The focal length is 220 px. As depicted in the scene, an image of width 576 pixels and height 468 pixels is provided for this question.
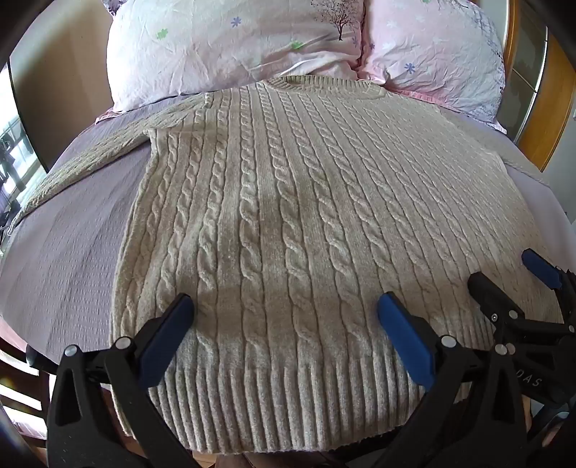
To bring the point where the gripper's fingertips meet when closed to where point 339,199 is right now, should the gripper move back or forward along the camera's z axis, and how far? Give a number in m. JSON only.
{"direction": "forward", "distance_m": 0.030}

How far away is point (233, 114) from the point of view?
0.827 feet

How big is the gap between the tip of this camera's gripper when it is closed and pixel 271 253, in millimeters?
25

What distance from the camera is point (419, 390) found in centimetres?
8.1

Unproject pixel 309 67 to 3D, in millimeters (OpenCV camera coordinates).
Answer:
(43, -311, 322)

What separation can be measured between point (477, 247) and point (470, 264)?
0.078ft

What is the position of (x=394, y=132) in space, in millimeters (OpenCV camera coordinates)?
(136, -131, 235)

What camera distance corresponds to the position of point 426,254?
132mm

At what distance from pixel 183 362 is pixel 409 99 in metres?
0.508

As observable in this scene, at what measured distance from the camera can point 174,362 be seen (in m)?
0.093

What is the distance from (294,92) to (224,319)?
34.8cm

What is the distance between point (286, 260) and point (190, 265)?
0.194 ft

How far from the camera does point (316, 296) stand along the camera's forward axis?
117 millimetres

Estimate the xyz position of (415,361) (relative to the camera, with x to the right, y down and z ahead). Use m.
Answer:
(0.051, 0.050, 0.066)

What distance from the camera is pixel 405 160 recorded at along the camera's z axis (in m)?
0.198

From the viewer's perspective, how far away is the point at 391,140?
8.78 inches

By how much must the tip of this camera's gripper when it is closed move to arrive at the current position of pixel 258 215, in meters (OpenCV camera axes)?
(-0.019, -0.048, 0.019)

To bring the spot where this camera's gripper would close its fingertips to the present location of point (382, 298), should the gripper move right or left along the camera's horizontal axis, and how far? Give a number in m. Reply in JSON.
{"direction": "right", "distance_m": 0.051}

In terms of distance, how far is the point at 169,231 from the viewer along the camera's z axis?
141 millimetres

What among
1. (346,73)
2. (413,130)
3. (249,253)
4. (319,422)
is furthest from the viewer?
(346,73)

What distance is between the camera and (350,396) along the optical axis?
3.34 inches

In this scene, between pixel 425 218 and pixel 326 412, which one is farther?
pixel 425 218

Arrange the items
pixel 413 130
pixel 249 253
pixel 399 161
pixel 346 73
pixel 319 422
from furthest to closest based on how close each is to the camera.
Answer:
1. pixel 346 73
2. pixel 413 130
3. pixel 399 161
4. pixel 249 253
5. pixel 319 422

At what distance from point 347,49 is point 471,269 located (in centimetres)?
44.1

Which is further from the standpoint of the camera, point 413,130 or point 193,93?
point 193,93

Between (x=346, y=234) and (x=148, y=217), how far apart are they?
0.482 feet

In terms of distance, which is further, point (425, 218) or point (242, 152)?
point (242, 152)
